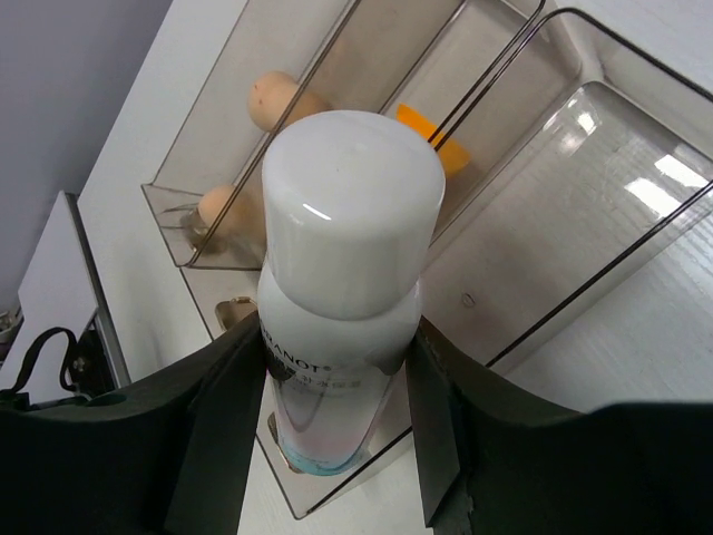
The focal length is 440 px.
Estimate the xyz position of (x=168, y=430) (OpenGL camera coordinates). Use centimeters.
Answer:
(-2.8, -2.3, -6.5)

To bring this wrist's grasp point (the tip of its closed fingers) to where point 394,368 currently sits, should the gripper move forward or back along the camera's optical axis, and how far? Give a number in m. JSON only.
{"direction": "back", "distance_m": 0.023}

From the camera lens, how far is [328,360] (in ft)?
0.36

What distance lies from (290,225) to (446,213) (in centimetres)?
16.2

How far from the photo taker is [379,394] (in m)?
0.13

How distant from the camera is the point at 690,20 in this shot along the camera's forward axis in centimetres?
17.1

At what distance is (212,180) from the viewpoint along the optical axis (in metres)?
0.33

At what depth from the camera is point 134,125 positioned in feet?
1.50

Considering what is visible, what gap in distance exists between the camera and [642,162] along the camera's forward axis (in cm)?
17.9

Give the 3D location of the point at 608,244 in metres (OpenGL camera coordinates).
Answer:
(0.108, 0.013, -0.185)

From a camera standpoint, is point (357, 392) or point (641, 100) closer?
point (357, 392)

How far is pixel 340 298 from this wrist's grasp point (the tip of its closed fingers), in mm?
58

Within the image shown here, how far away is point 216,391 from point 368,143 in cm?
5.9

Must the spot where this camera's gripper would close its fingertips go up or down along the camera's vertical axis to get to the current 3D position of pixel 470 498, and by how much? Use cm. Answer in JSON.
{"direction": "down", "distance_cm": 1.8}

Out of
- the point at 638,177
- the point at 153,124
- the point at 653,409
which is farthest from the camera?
the point at 153,124

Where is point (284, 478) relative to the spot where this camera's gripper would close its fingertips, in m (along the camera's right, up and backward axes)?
(-0.029, -0.083, -0.063)

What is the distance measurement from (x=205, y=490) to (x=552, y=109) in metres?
0.20

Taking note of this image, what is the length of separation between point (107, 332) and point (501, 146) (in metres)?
0.45

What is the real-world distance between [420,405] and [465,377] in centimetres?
2.2

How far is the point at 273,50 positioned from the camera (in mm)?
277

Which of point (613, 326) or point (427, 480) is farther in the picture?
point (613, 326)

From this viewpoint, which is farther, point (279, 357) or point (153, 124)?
point (153, 124)

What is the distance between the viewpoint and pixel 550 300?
19.9cm

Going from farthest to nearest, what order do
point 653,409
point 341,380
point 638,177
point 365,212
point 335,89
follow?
point 335,89
point 638,177
point 341,380
point 365,212
point 653,409

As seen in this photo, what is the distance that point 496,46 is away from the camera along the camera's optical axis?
217 millimetres

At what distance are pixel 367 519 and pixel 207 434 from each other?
215 mm

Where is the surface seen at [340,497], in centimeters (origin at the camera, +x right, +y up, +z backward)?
(-1.0, -14.0, -27.2)
